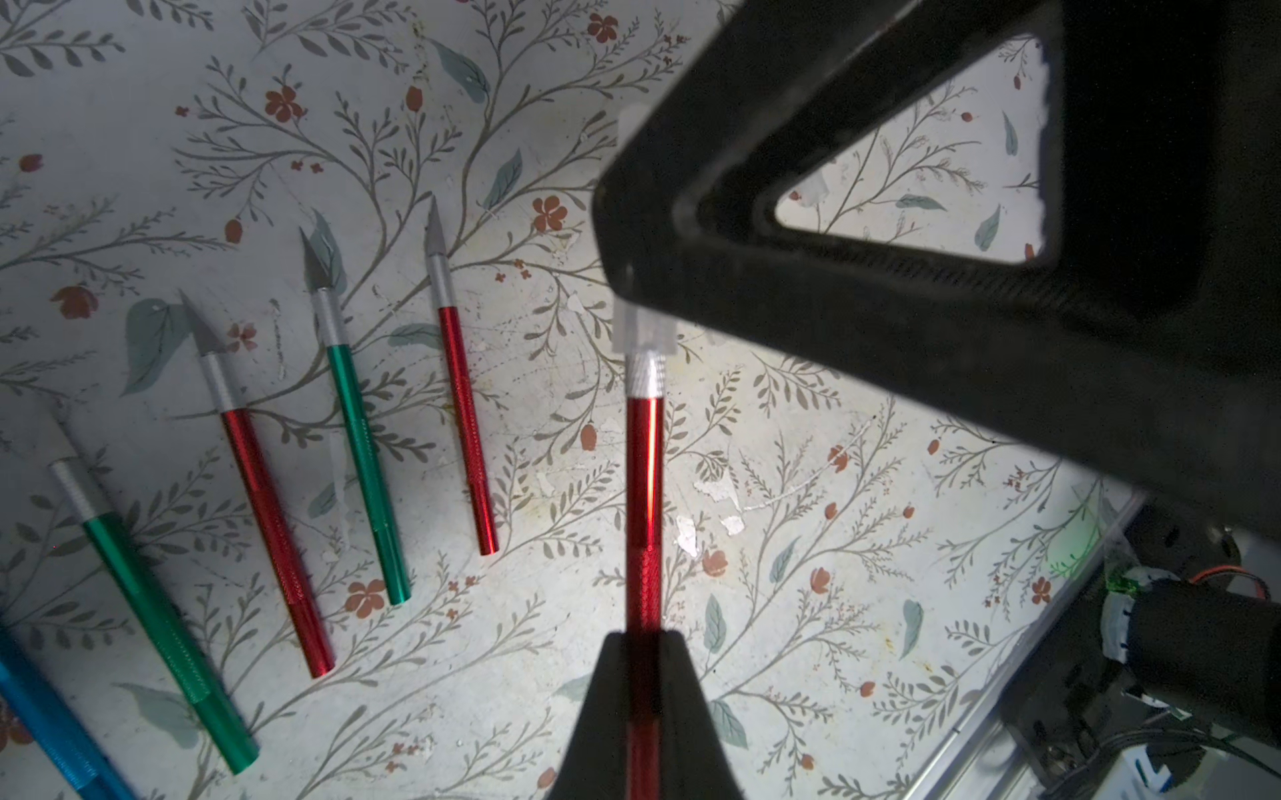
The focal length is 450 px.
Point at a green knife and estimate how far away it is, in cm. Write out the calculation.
Pixel: (317, 276)
Opposite edges: (309, 241), (402, 602)
Size in the image = sqrt((402 - 309)^2 + (602 - 241)^2) = 373 px
True size ≈ 13.5 cm
Distance = focal length * true size / size in the image = 450 * 13.5 / 373 = 16.3 cm
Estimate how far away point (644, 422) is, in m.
0.08
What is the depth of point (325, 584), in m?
0.17
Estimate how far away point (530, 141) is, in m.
0.20
